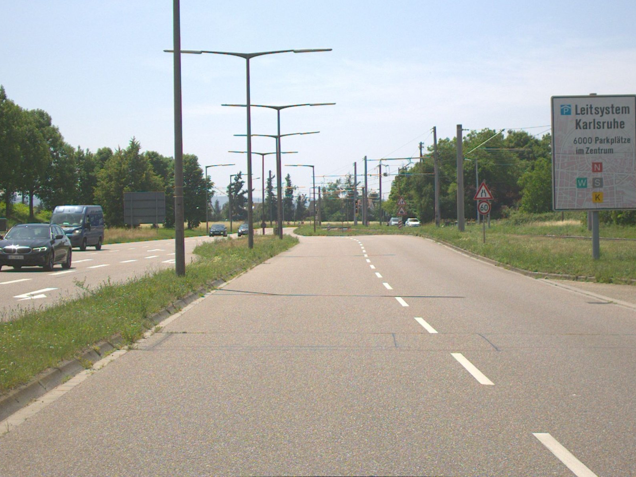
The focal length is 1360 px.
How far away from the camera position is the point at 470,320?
2129 centimetres

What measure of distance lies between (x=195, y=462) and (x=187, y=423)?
161cm

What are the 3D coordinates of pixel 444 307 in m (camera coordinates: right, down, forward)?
(2.30, 1.24, 24.77)

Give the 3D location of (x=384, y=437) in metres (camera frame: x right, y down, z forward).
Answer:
(0.48, 1.41, 9.72)

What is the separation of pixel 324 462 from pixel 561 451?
5.46 feet

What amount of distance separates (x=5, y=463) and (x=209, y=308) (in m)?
15.1

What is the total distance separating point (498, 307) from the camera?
2471cm

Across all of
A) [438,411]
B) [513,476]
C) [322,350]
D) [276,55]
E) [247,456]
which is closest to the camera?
[513,476]

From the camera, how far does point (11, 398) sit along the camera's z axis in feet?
36.2

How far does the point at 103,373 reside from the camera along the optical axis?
44.8ft

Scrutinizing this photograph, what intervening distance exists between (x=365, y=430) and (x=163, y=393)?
2.65 metres

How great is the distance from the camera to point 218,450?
928cm

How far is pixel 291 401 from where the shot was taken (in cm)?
1161

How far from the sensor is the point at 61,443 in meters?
9.44

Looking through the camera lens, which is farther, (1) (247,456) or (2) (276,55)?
(2) (276,55)

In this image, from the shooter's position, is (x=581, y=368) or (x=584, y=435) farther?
(x=581, y=368)

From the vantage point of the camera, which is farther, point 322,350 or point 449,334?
point 449,334

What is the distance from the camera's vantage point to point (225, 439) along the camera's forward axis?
9.65 m

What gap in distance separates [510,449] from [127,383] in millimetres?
4757

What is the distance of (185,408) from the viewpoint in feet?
37.1

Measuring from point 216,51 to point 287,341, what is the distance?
143ft

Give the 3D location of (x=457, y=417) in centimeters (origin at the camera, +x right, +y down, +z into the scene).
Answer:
(110, 139, 1069)

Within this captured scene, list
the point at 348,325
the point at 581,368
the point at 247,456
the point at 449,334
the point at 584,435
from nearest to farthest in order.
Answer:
1. the point at 247,456
2. the point at 584,435
3. the point at 581,368
4. the point at 449,334
5. the point at 348,325
